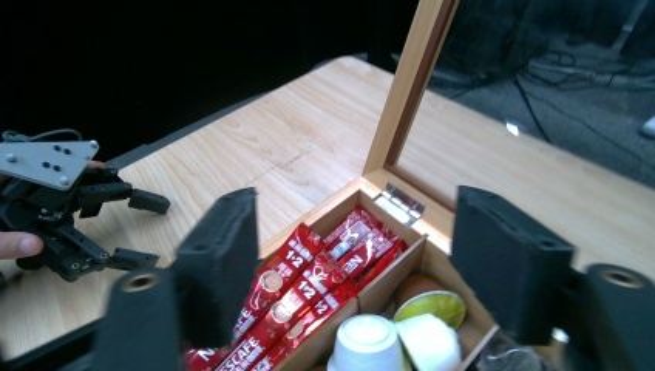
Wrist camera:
Tell me how far into the scene the sachets at (309,285) sits, measured from the camera.

The estimated depth of the sachets at (309,285) from the camera is 237 mm.

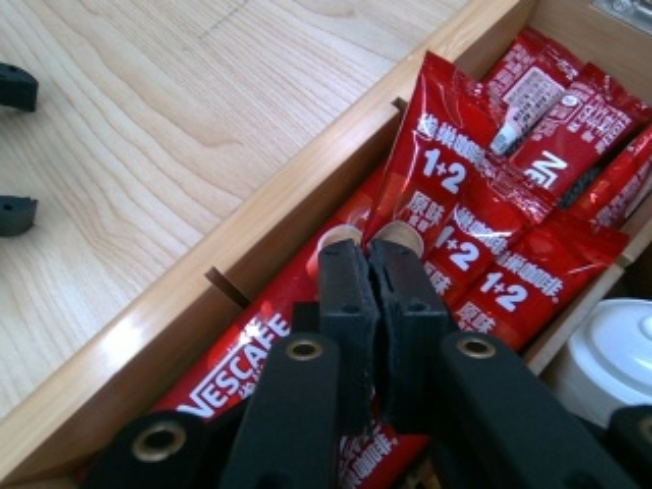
Tell me how far into the scene the point at (139,312) sits, measured from the camera.

The estimated depth of the point at (139,312) from the camera is 109 mm.

